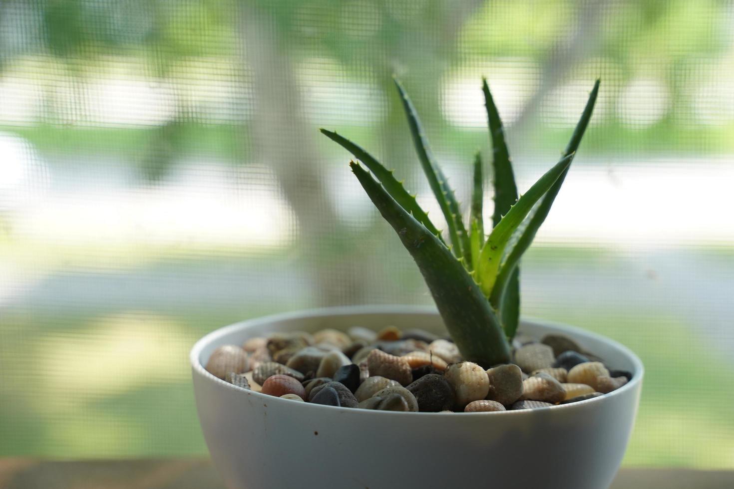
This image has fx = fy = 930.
Prompt: What is the distance between the camera and the decorative pebble located at (386, 403) in m? Digits only.
Response: 0.277

Prompt: What is the distance between the camera and the spot at (525, 73) in m? Digits only.
Response: 0.463

Prompt: What is the distance between the camera and the spot at (155, 92) in m? Digits only.
Response: 0.459

Prompt: What is the distance between the camera and the dark gray pebble located at (340, 391) in m? Digits only.
Response: 0.289

Prompt: What is the distance between the camera and the green aloe leaf located at (504, 206) in m? Digits only.
Response: 0.344

Prompt: What is the distance between the camera and the aloe vera plant located at (468, 254) in m? Digits only.
Response: 0.330

